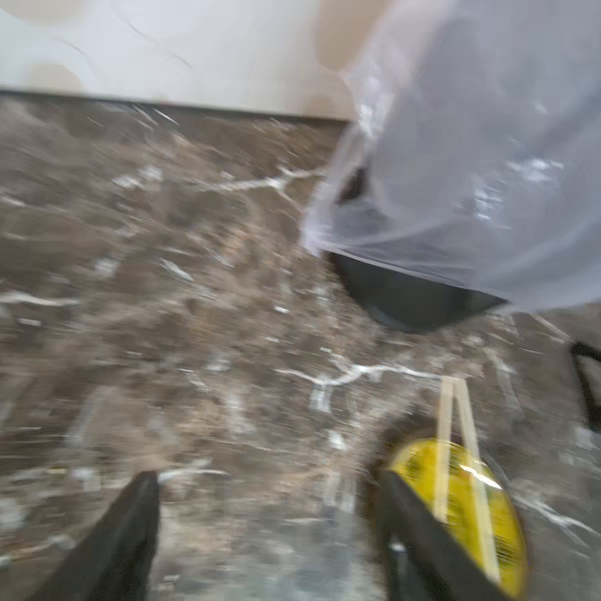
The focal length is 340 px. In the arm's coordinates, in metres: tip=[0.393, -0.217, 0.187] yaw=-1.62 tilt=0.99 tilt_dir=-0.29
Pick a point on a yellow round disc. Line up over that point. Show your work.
Yellow round disc: pixel (413, 464)
Where the gripper would land: (186, 488)
Offset right in the image ≈ 0.197 m
Offset up in the image ≈ 0.016 m
Image right, in the arm's axes = (cos(yaw), sin(yaw)) = (cos(-1.62), sin(-1.62)) = (-0.049, -0.999)
Image up, in the arm's axes = (-sin(yaw), cos(yaw)) = (0.999, -0.049)
Move = offset right · image right + offset up · image up = 0.197 · (-0.049, -0.999) + 0.016 · (0.999, -0.049) = (0.006, -0.198) m
New position = tip + move = (0.393, -0.217) + (0.006, -0.198) = (0.399, -0.415) m
Length of the move = √(0.006² + (-0.198)²) = 0.198 m
Already lined up (within 0.02 m)? 0.198 ≥ 0.02, so no
